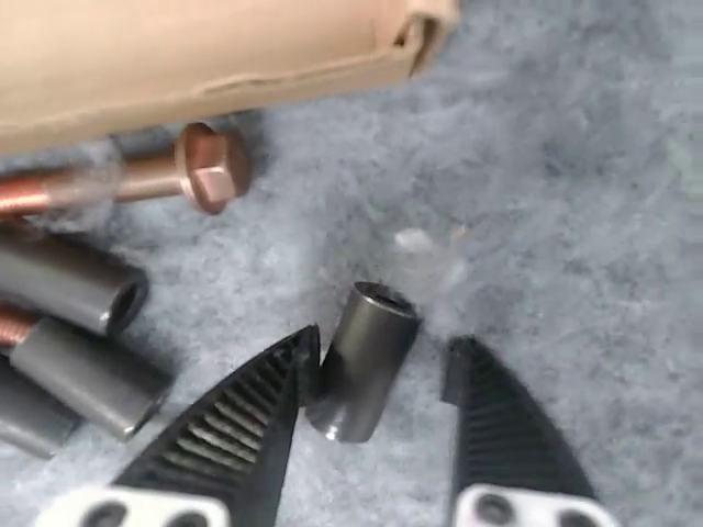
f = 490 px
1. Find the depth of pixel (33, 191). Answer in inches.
4.5 in, roughly.
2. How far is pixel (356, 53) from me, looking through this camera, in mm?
I'd estimate 109 mm.
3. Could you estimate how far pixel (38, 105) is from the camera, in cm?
Approximately 12.0 cm.
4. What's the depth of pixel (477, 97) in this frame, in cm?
It's 11.1 cm away.
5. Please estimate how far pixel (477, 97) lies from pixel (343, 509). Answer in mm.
~109 mm
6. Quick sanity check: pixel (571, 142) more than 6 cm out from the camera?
Yes
